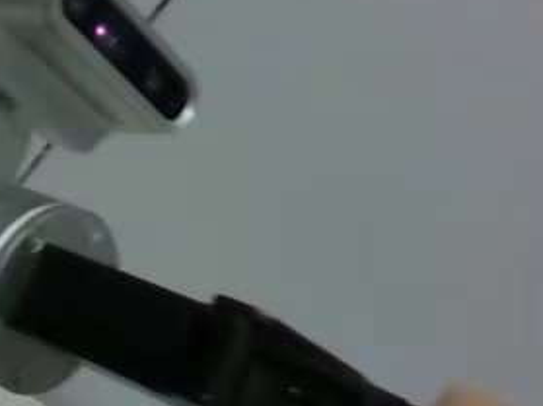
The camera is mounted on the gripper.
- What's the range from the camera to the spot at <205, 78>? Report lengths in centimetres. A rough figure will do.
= 79
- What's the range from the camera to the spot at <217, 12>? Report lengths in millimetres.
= 780
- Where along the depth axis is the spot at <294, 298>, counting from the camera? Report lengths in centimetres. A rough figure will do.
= 83
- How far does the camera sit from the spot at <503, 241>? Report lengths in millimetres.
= 831
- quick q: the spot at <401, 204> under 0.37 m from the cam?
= no
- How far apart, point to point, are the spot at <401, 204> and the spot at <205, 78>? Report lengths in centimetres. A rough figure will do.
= 16
